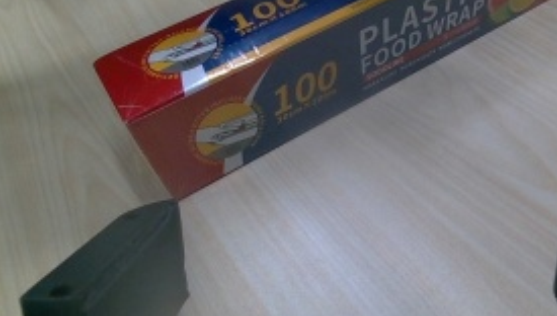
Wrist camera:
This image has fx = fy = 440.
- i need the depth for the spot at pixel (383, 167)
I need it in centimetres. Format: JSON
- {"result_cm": 20.6}
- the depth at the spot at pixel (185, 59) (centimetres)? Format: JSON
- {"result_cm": 19.6}
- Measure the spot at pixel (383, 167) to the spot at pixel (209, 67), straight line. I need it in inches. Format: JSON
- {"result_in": 3.5}
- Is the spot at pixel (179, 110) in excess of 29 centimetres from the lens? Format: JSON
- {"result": false}
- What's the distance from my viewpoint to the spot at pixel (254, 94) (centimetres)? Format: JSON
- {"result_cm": 20.1}
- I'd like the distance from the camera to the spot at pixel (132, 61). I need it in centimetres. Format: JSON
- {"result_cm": 20.0}
